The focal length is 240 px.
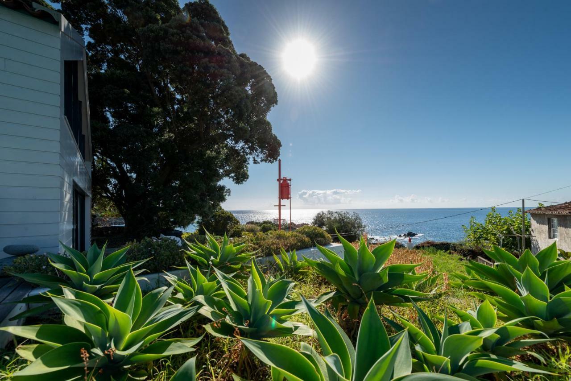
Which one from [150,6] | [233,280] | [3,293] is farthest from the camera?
[150,6]

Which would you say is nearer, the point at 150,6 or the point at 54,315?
the point at 54,315

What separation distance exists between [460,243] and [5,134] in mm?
18699

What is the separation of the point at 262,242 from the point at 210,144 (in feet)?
25.6

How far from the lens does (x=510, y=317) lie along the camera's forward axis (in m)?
1.47

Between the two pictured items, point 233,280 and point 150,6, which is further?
point 150,6

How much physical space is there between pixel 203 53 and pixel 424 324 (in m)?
11.4

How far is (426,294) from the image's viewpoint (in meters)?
1.68

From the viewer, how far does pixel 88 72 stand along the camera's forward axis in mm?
10812

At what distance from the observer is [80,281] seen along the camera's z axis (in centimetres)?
183

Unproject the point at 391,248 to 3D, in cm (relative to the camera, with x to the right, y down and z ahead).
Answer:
(82, 44, 187)

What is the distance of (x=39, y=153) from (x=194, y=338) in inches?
182

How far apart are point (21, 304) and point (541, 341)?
12.5ft

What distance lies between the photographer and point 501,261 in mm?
2219

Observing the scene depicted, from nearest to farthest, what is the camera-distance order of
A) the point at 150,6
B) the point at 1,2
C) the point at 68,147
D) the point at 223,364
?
1. the point at 223,364
2. the point at 1,2
3. the point at 68,147
4. the point at 150,6

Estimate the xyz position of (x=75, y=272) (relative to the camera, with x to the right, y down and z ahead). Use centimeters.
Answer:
(-153, 60, 178)

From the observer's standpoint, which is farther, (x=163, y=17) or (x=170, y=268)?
(x=163, y=17)

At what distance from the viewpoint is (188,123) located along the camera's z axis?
11.8 meters

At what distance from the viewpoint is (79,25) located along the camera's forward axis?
1072 cm

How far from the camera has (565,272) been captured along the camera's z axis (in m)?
1.72

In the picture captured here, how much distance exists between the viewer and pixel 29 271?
293 centimetres

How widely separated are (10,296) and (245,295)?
8.89ft

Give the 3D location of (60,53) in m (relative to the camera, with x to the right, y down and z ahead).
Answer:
(-3.88, -2.37, 4.21)
